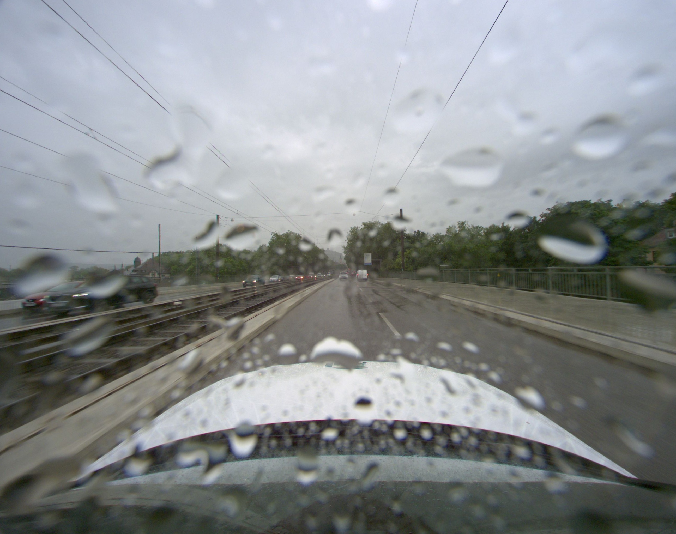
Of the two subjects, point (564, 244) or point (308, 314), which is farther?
point (564, 244)

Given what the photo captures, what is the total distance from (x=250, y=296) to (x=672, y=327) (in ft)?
45.7

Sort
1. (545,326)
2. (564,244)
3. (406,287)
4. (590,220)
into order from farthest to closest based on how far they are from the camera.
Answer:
(564,244) > (590,220) > (406,287) > (545,326)

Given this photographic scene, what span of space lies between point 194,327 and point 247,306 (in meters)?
3.66

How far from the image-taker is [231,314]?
28.9 ft

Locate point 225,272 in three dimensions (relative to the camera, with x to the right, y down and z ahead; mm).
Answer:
(-27112, 1612, 58455)

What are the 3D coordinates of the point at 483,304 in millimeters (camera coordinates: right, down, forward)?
(4913, 1352, 8795)

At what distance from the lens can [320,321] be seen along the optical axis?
7219mm

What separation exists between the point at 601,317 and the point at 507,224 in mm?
63744

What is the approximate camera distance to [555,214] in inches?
1760

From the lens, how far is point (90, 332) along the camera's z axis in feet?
21.0

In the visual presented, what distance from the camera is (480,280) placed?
669 inches

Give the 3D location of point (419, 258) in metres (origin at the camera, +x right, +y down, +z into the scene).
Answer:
(14.40, -1.37, 47.39)

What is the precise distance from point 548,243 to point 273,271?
222 ft

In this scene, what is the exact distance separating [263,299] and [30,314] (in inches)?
463

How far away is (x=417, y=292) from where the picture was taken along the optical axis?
51.4 ft

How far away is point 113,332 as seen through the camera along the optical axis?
605 cm

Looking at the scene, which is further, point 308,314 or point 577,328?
point 308,314

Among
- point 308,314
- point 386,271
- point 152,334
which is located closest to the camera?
point 152,334

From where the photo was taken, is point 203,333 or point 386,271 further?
point 386,271

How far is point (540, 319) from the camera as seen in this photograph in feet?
20.4

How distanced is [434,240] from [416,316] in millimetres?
54584

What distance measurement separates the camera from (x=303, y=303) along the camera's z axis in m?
10.9
